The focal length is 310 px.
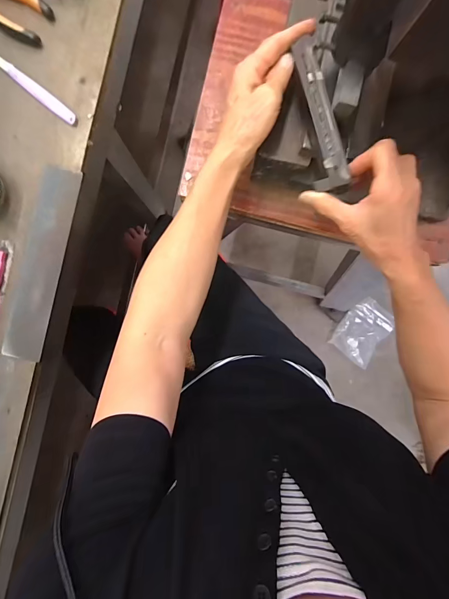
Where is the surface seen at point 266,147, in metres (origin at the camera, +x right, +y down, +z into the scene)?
(0.050, -0.180, 0.369)

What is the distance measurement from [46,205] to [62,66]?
0.176 meters

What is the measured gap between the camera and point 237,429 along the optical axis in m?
0.323

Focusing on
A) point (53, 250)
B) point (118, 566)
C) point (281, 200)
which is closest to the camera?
point (118, 566)

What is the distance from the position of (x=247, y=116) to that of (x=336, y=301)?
0.907 meters

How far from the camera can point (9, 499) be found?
1.377 ft

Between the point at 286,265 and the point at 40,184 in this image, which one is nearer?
the point at 40,184

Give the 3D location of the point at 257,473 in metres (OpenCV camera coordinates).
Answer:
(0.025, 0.133, 0.239)

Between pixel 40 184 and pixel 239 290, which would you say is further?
pixel 239 290

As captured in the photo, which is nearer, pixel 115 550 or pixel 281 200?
pixel 115 550

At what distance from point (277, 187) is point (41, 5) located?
0.362m

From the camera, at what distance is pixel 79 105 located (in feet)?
1.299

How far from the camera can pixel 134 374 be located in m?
0.298

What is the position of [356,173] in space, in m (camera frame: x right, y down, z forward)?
(0.134, -0.127, 0.316)

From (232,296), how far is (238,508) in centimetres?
37.0

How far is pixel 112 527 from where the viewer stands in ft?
0.652

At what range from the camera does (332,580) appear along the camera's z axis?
0.166 meters

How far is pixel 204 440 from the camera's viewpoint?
0.946ft

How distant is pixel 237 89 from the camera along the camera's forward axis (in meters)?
0.304

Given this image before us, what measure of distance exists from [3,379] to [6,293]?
112mm

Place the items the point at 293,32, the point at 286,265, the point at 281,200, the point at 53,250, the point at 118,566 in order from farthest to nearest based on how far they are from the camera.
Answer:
the point at 286,265
the point at 281,200
the point at 53,250
the point at 293,32
the point at 118,566

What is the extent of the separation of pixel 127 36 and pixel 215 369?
500 mm

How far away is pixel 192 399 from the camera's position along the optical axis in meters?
0.446
